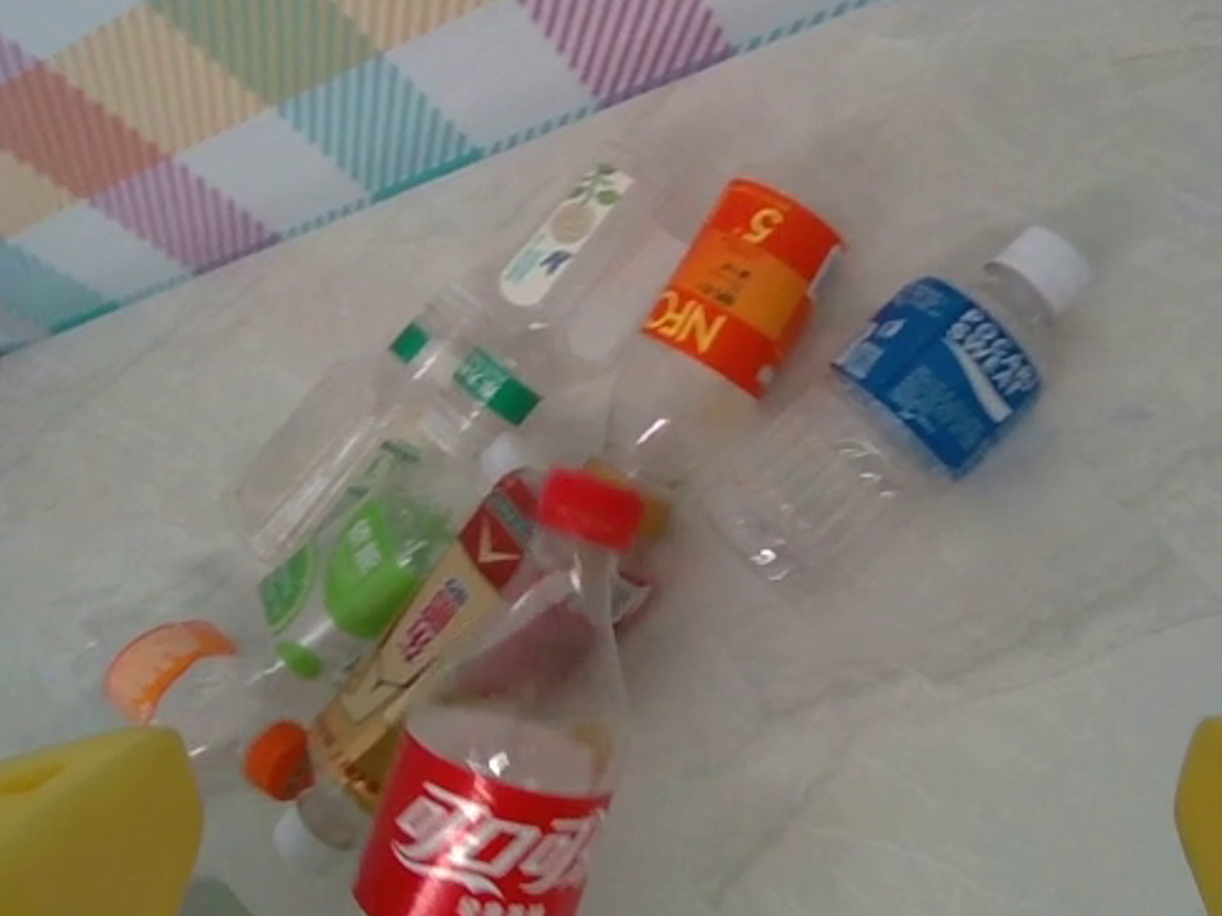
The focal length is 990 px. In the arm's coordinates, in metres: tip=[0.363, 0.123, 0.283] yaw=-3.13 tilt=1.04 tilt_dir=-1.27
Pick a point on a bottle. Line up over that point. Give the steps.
Bottle: pixel (939, 375)
Where the gripper would land: (1067, 902)
Error right in the picture ≈ -0.002 m
Error up in the picture ≈ 0.156 m
Picture right, in the arm's axes = (cos(yaw), sin(yaw)) = (cos(-3.13), sin(-3.13)) = (-1.000, -0.012)
Picture up, in the arm's axes = (-sin(yaw), cos(yaw)) = (0.012, -1.000)
Move = error right * picture right + error up * picture up = -0.002 * (-1.000, -0.012) + 0.156 * (0.012, -1.000) = (0.004, -0.156) m
Goal = tip + move = (0.363, 0.123) + (0.004, -0.156) = (0.367, -0.033) m
Distance to move = sqrt(0.004^2 + (-0.156)^2) = 0.156 m
Lined up to begin with (within 0.02 m)? 0.156 >= 0.02, so no
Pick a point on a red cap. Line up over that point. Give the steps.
Red cap: pixel (588, 505)
Where the gripper would land: (1067, 902)
Error right in the picture ≈ -0.139 m
Error up in the picture ≈ 0.137 m
Picture right, in the arm's axes = (cos(yaw), sin(yaw)) = (cos(-3.13), sin(-3.13)) = (-1.000, -0.012)
Picture up, in the arm's axes = (-sin(yaw), cos(yaw)) = (0.012, -1.000)
Move = error right * picture right + error up * picture up = -0.139 * (-1.000, -0.012) + 0.137 * (0.012, -1.000) = (0.141, -0.135) m
Goal = tip + move = (0.363, 0.123) + (0.141, -0.135) = (0.504, -0.012) m
Distance to move = sqrt(0.141^2 + (-0.135)^2) = 0.195 m
Lined up to begin with (within 0.02 m)? 0.195 >= 0.02, so no
